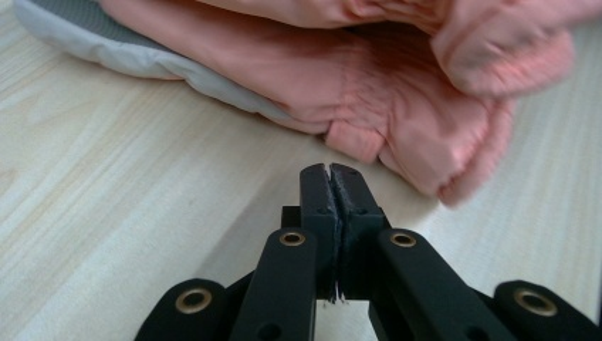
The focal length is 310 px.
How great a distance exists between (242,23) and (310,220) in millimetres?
93

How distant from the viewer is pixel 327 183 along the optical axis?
95 millimetres

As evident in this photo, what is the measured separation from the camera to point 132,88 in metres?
0.14

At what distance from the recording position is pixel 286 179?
13.7cm

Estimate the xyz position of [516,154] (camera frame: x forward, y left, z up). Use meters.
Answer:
(0.159, -0.113, 0.008)

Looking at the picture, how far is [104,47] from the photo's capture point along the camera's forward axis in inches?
5.20

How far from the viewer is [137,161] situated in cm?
13.1

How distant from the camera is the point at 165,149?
13.5 centimetres

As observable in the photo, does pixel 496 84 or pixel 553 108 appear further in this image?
pixel 553 108

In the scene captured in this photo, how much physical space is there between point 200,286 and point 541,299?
0.06 meters

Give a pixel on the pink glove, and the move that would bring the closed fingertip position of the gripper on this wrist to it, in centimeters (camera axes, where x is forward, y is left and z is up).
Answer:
(396,91), offset (1.6, -3.0, 4.0)

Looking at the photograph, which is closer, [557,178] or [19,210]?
[19,210]

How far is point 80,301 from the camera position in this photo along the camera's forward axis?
10.8 centimetres

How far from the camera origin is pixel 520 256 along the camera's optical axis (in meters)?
0.14

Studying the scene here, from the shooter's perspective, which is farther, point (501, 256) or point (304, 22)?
point (501, 256)

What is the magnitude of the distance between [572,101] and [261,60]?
185 millimetres

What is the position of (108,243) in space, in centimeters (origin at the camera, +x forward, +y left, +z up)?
(11.7, 7.3, -2.8)

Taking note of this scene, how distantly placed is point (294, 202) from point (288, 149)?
25mm
